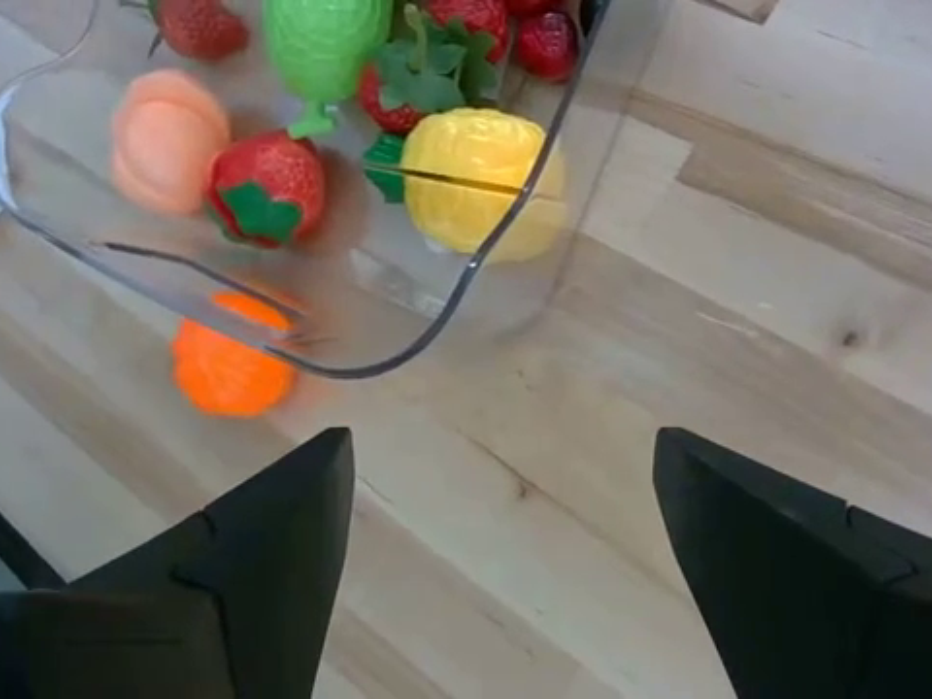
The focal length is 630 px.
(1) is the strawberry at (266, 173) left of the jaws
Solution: Yep
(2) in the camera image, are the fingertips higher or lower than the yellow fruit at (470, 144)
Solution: Lower
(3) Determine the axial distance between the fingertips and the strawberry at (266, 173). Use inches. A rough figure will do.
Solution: 6in
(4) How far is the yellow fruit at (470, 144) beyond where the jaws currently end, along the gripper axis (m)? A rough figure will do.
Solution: 0.11m
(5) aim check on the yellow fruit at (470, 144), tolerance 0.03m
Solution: Nope
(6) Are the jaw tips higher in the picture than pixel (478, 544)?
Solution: Yep
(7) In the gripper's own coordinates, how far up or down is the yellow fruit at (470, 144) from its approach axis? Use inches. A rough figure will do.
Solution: Up 2in
